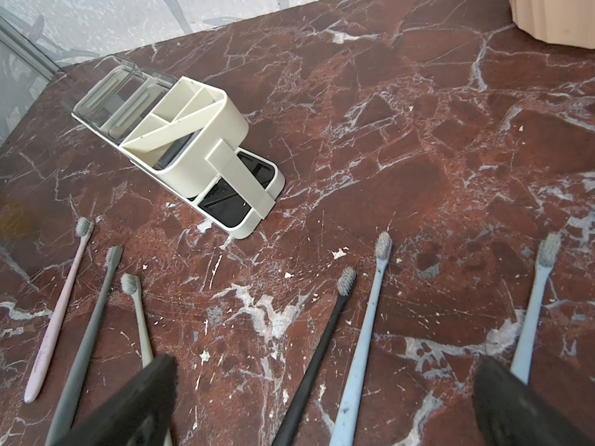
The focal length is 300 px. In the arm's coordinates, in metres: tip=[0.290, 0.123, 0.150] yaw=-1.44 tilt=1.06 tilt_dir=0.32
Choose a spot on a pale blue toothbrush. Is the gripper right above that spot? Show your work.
Pale blue toothbrush: pixel (362, 334)
Where the gripper would land: (385, 386)
Error right in the picture ≈ -0.013 m
Error up in the picture ≈ 0.031 m
Picture right, in the arm's axes = (cos(yaw), sin(yaw)) = (cos(-1.44), sin(-1.44)) = (0.130, -0.991)
Picture up, in the arm's axes = (-sin(yaw), cos(yaw)) = (0.991, 0.130)
Move = error right × picture right + error up × picture up = -0.013 × (0.130, -0.991) + 0.031 × (0.991, 0.130) = (0.029, 0.017) m
Target = tip + move = (0.290, 0.123) + (0.029, 0.017) = (0.319, 0.140) m
Distance to move = √(0.029² + 0.017²) = 0.034 m
Lined up (within 0.02 m)? 0.034 ≥ 0.02, so no
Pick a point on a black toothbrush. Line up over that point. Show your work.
Black toothbrush: pixel (313, 366)
Where the gripper would land: (385, 386)
Error right in the picture ≈ -0.051 m
Error up in the picture ≈ 0.012 m
Picture right, in the arm's axes = (cos(yaw), sin(yaw)) = (cos(-1.44), sin(-1.44)) = (0.130, -0.991)
Picture up, in the arm's axes = (-sin(yaw), cos(yaw)) = (0.991, 0.130)
Move = error right × picture right + error up × picture up = -0.051 × (0.130, -0.991) + 0.012 × (0.991, 0.130) = (0.005, 0.052) m
Target = tip + move = (0.290, 0.123) + (0.005, 0.052) = (0.295, 0.175) m
Distance to move = √(0.005² + 0.052²) = 0.052 m
Lined up to begin with (within 0.02 m)? 0.052 ≥ 0.02, so no
